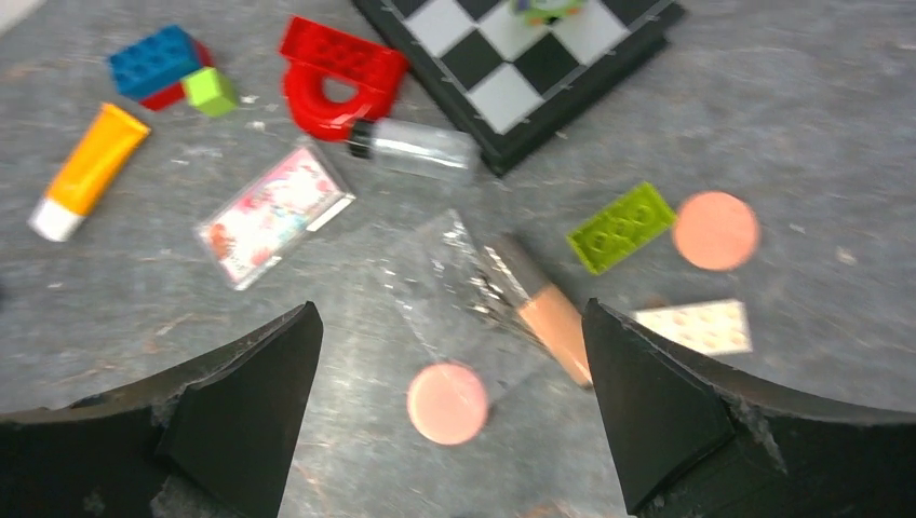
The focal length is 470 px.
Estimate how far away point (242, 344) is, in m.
0.105
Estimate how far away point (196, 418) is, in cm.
7.9
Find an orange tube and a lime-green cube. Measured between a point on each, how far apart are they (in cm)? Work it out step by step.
Orange tube: at (116, 134), depth ≈ 38.1 cm
Lime-green cube: at (211, 94), depth ≈ 35.7 cm
Gap in the image plane ≈ 9.5 cm
Depth gap = 38.1 - 35.7 = 2.4 cm
Distance = sqrt(gap in the image plane^2 + depth gap^2) = sqrt(9.5^2 + 2.4^2) = 9.8 cm
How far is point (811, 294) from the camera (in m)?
0.305
